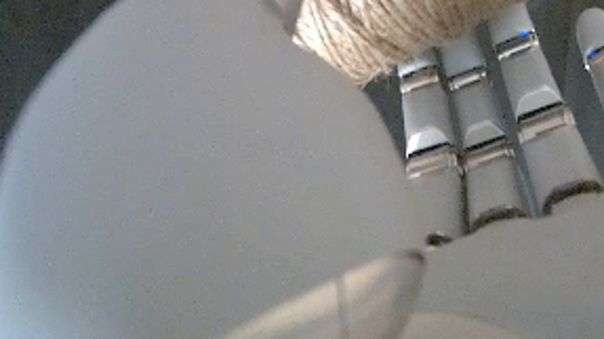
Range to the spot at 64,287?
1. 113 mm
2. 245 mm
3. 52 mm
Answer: 3
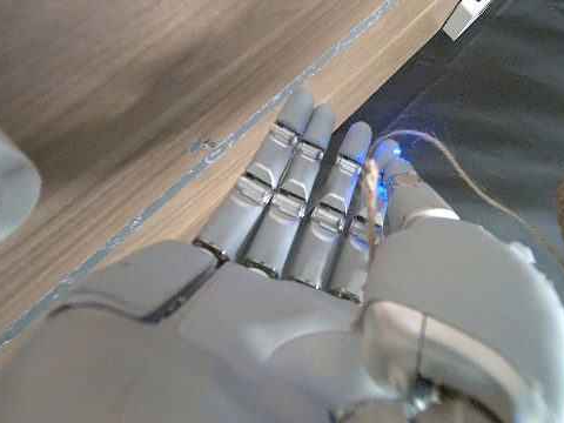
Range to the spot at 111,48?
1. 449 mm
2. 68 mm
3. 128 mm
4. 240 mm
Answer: 3
